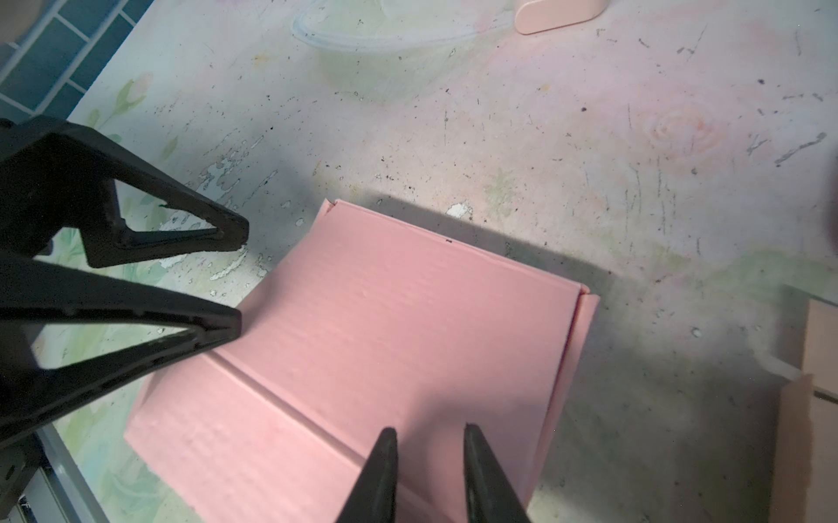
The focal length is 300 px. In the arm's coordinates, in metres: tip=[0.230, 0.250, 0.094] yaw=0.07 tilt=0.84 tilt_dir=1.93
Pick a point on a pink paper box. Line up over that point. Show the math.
Pink paper box: pixel (406, 331)
Where the gripper would land: (430, 438)
Error right in the image: about -0.013 m
Error up in the image: about 0.036 m
Image right, in the arm's axes = (cos(yaw), sin(yaw)) = (cos(0.07), sin(0.07)) = (0.998, 0.070)
Image up, in the arm's axes = (-sin(yaw), cos(yaw)) = (-0.070, 0.998)
Move = error right * image right + error up * image up = -0.013 * (0.998, 0.070) + 0.036 * (-0.070, 0.998) = (-0.015, 0.035) m
Goal = tip + move = (0.230, 0.250) + (-0.015, 0.035) = (0.215, 0.285) m
Distance to move = sqrt((-0.015)^2 + 0.035^2) = 0.038 m
Already lined up (within 0.02 m)? 0.038 >= 0.02, so no
